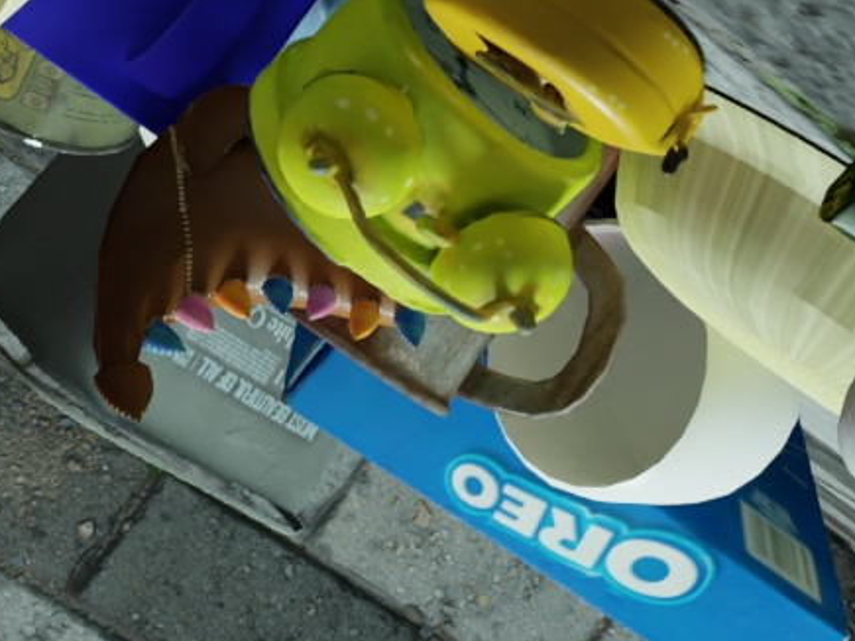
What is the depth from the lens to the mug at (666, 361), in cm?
61.2
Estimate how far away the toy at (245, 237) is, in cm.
47.6
